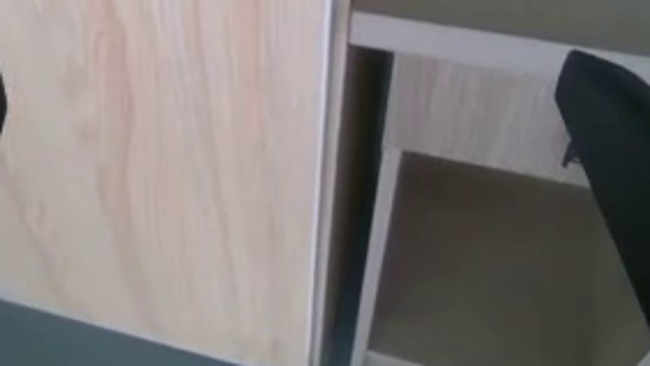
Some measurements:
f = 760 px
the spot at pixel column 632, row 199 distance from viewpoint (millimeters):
118
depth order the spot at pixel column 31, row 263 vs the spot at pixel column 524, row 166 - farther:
spot at pixel column 31, row 263
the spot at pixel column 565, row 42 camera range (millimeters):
452
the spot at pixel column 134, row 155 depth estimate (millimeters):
615
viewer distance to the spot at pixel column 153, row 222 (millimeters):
695
